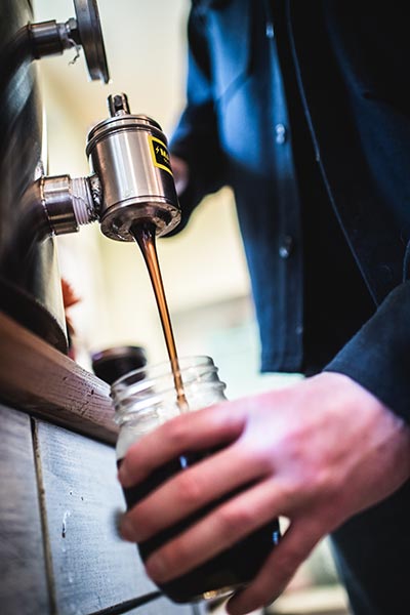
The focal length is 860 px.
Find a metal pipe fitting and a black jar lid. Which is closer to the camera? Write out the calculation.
Metal pipe fitting: at (68, 203), depth ≈ 54.5 cm
Black jar lid: at (117, 362), depth ≈ 70.1 cm
Compare the depths: 54.5 < 70.1
Closer to the camera: metal pipe fitting
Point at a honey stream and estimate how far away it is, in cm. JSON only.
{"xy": [157, 283], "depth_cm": 53.6}
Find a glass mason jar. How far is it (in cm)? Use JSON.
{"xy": [145, 416], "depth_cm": 49.5}
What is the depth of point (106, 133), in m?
0.552
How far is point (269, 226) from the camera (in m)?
0.818
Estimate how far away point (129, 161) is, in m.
0.542
